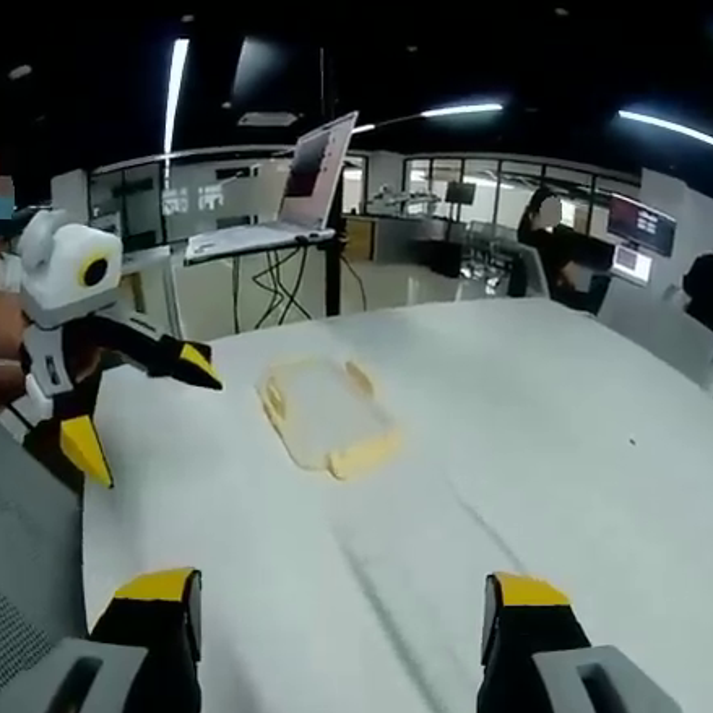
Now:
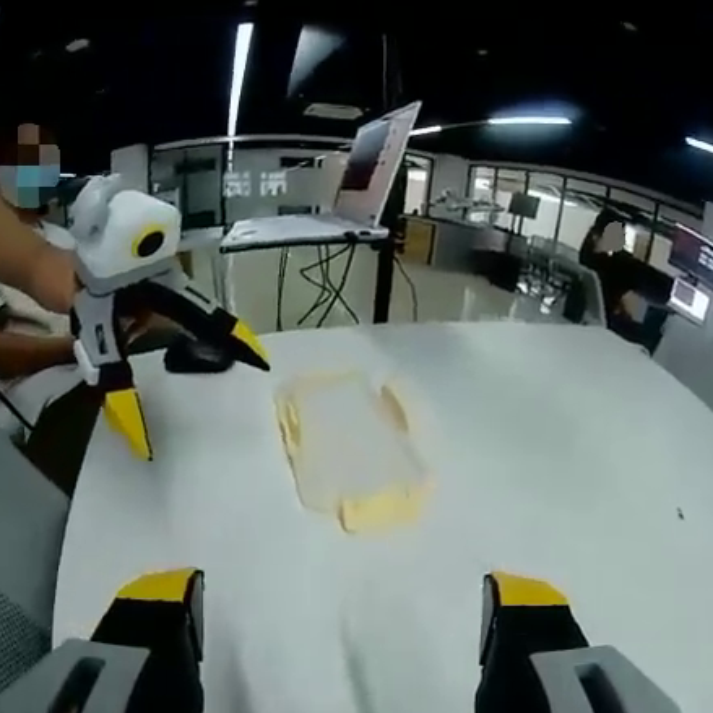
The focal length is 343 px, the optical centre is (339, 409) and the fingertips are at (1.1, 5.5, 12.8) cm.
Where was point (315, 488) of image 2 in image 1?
[304, 449]
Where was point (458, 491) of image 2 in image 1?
[427, 440]
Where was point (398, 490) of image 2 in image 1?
[375, 442]
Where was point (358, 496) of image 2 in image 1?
[342, 449]
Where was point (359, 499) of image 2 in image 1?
[344, 451]
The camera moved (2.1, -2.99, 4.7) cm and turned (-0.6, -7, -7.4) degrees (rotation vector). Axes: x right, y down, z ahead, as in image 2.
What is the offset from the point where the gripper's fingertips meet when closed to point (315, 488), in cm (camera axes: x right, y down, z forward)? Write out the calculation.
Same point in image 1: (304, 449)
Lens distortion: small
Without the rotation = (304, 449) rotated by (0.6, 7, 7.4) degrees = (341, 443)
Disparity in y = 443 − 488 = -45 px
Pixels from centre = 443 − 409 = 34 px
Depth = (focal length × move down − pixels from centre × move ahead) ÷ disparity = (343 × (-2.99) − 34 × 4.7) ÷ (-45) = (-1025.57 − 159.8) ÷ (-45) = -1185.37 ÷ (-45) = 26.3 cm
Right of the camera = (x − centre x) × depth ÷ focal length = (315 − 339) × 26.3 ÷ 343 = -1.8 cm
Down from the camera = (y − centre y) × depth ÷ focal length = (488 − 409) × 26.3 ÷ 343 = 6.1 cm
From the fingertips = (right, down, depth) − fingertips = (-1.8, 6.1, 26.3) − (1.1, 5.5, 12.8) = (-2.9, 0.6, 13.5) cm
Between the fingers? no
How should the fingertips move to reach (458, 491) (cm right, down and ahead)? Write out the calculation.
Same point in image 1: (427, 440)
Lens distortion: too large to triangulate
Estimated depth ≈ 26.9 cm
Right of the camera ≈ 10.0 cm
Down from the camera ≈ 6.8 cm
From the fingertips = (right, down, depth) − fingertips = (10.0, 6.8, 26.9) − (1.1, 5.5, 12.8) = (8.9, 1.3, 14.1) cm
Between the fingers? no
